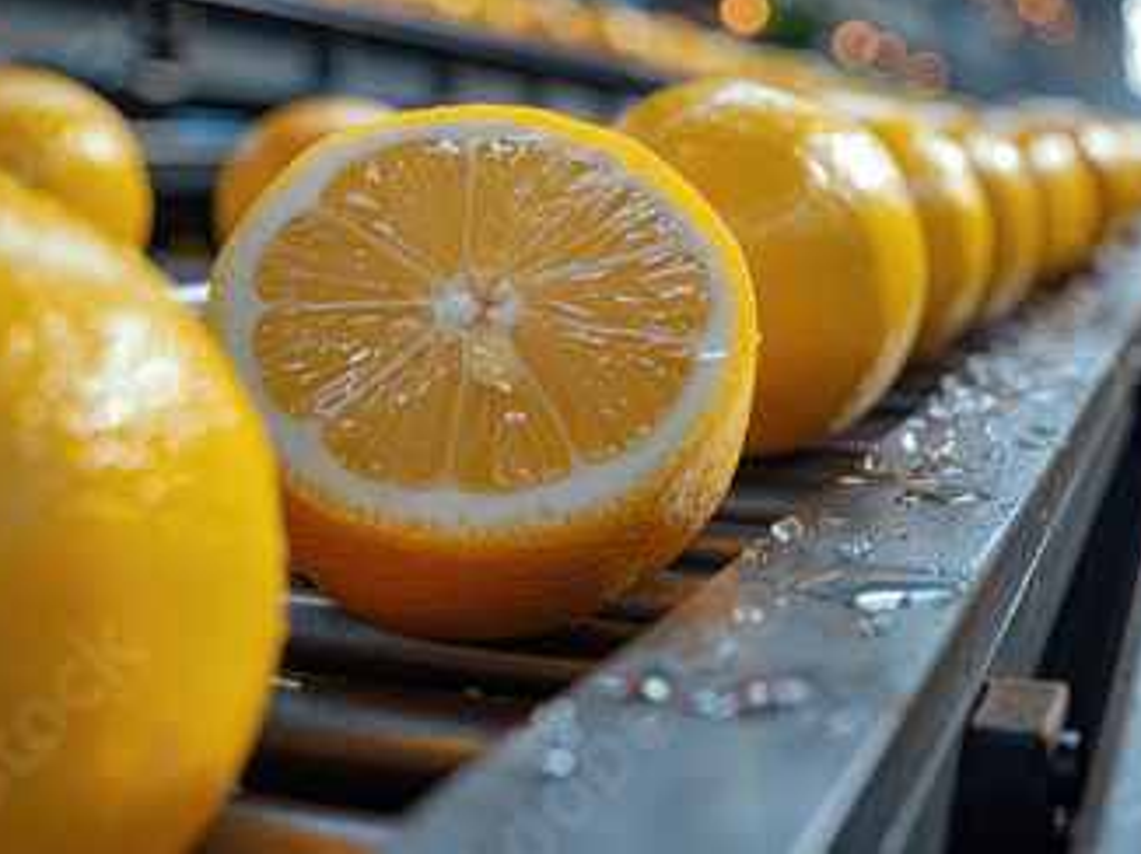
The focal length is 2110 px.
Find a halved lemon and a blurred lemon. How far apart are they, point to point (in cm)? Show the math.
Halved lemon: pixel (491, 362), depth ≈ 27.1 cm
Blurred lemon: pixel (803, 246), depth ≈ 34.9 cm
Gap in the image plane ≈ 5.2 cm
Depth gap = 34.9 − 27.1 = 7.8 cm
Total distance = √(gap in the image plane² + depth gap²) = √(5.2² + 7.8²) = 9.4 cm
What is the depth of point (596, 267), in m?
0.281
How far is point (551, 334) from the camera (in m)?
0.274
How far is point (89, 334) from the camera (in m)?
0.210
